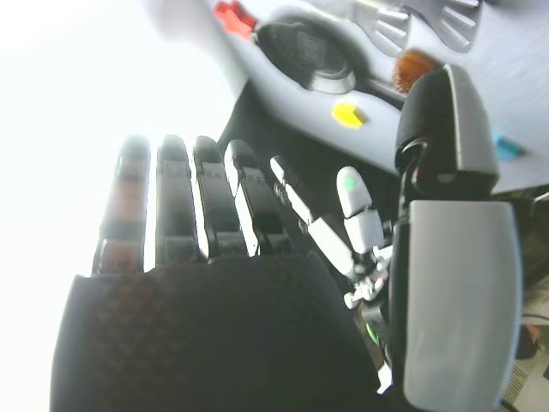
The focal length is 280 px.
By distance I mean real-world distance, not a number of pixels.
The straight-line distance between the spot at pixel [538, 33] and the spot at pixel [525, 89] is 7.3 centimeters.
Measured from the camera, the spot at pixel [509, 33] is 20.9 centimeters away.
The spot at pixel [513, 30] is at a depth of 20.5 centimeters.
The spot at pixel [525, 89] appears at a camera distance of 25.4 centimeters.
The camera is separated from the spot at pixel [538, 33] by 19.7 centimeters.
The spot at pixel [525, 88] lies at roughly 25.3 centimeters from the camera.
The camera is separated from the spot at pixel [383, 27] by 27.4 centimeters.
